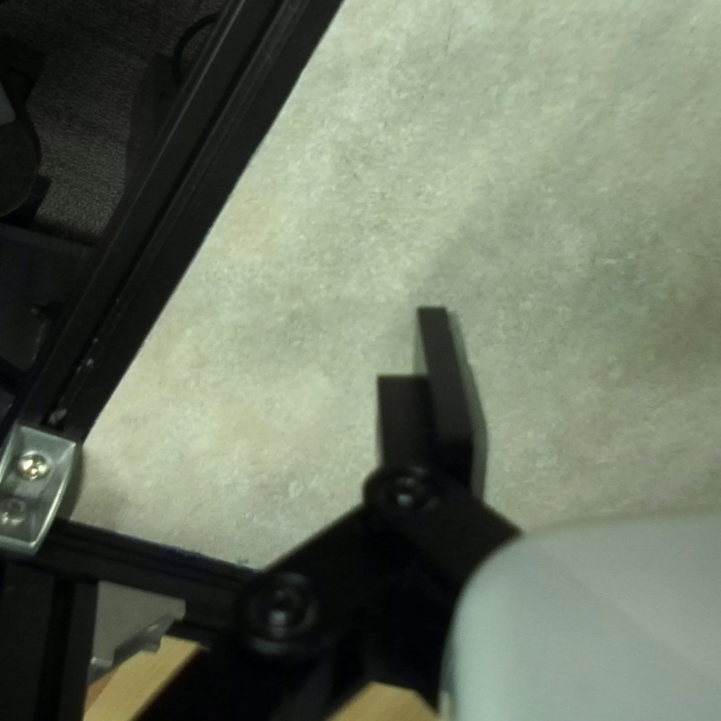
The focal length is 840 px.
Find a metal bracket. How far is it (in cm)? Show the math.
Pixel: (37, 461)
Edge pixels: (1, 550), (46, 432)
Size in the image = sqrt((46 - 1)**2 + (550 - 432)**2) = 126 px
Actual size ~ 3.4 cm
Distance = focal length * actual size / size in the image = 840 * 3.4 / 126 = 22.7 cm
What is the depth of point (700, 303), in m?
0.26
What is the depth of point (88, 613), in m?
0.23
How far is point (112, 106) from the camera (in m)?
1.08
